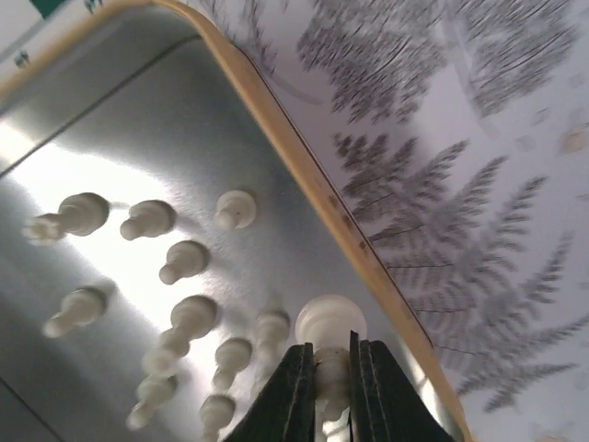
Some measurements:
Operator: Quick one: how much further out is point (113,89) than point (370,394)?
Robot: 70 mm
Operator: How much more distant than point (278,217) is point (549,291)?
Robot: 32 mm
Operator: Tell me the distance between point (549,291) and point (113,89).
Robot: 196 mm
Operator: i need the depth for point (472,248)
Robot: 169 mm
